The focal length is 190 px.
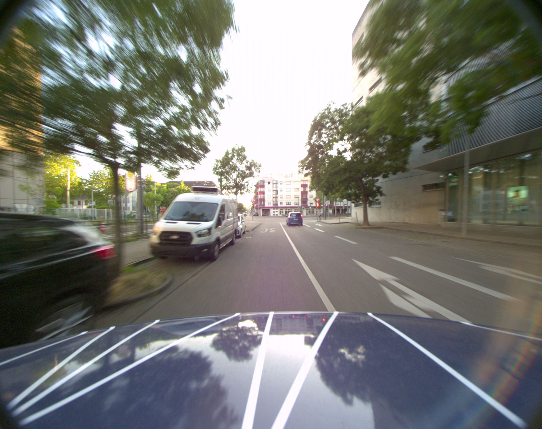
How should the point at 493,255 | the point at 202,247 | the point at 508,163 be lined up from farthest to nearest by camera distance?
the point at 508,163 > the point at 493,255 > the point at 202,247

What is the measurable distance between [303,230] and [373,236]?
6.55 metres

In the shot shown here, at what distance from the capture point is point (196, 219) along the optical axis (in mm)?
7569

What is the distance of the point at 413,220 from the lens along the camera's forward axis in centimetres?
1650

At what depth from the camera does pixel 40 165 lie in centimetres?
388

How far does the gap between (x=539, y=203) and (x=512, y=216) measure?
1160 millimetres

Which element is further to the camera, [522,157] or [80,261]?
[522,157]

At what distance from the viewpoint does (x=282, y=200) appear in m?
77.6

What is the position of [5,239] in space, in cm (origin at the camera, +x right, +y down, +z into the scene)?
(-247, 22, 177)

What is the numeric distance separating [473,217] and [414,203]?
4923 mm

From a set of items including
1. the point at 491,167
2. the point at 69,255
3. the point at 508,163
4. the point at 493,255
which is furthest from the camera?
the point at 491,167

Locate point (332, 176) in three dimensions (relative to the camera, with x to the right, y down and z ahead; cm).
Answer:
(448, -294, 1399)

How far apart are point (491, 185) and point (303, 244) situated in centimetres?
1254

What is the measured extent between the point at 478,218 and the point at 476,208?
0.58 m

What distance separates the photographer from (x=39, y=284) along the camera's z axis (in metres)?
1.84

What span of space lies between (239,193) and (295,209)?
6230cm

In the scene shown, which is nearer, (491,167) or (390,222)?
(491,167)

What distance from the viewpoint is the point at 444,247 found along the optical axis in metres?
8.28

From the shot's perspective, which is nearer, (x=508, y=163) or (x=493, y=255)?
(x=493, y=255)

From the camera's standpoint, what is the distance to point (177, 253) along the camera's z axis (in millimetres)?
5449

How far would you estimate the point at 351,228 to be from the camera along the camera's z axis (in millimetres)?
17770

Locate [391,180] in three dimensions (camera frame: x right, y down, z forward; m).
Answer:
(11.68, -3.53, 18.59)

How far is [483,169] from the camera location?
11.2 meters
